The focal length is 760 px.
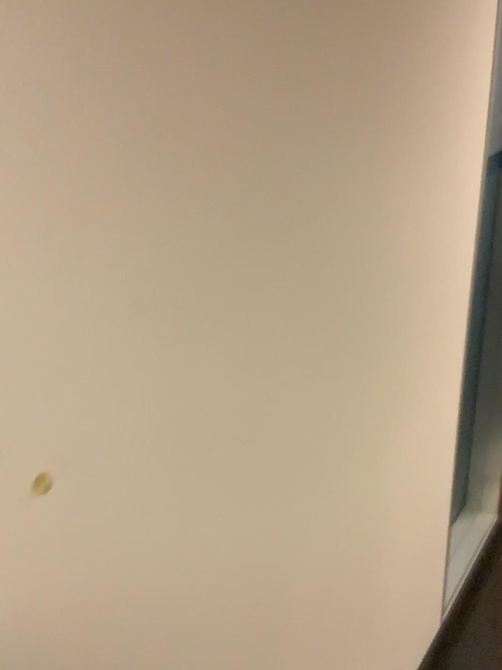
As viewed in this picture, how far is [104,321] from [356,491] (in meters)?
0.62

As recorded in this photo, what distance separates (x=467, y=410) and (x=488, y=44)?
826 mm

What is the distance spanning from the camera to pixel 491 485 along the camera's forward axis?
1.98 meters

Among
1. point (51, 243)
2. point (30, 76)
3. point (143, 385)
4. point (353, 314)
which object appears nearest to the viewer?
point (30, 76)

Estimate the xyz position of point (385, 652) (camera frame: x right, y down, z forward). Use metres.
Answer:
(0.24, 0.57, 1.34)

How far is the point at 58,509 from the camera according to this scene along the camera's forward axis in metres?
0.55

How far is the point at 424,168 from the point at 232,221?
0.48m

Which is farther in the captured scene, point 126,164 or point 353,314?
point 353,314

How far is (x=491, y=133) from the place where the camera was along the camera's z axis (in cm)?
162

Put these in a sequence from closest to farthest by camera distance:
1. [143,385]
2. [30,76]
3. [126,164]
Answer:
[30,76], [126,164], [143,385]

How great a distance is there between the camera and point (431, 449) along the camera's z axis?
138cm

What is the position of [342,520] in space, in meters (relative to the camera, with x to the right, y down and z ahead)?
(0.13, 0.26, 1.04)

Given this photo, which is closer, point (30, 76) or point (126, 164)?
point (30, 76)

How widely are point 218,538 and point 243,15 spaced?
1.57 ft

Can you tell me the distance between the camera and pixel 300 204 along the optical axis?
2.55 ft

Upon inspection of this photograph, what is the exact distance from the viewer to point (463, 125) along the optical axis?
1.17 meters

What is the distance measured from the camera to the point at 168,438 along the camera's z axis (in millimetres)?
650

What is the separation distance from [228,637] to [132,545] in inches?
9.6

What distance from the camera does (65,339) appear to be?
528mm

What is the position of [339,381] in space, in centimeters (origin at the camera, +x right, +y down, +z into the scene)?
(11, 6, 94)

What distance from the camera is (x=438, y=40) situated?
1022mm

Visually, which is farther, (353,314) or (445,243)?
(445,243)

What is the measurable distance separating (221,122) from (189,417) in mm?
251
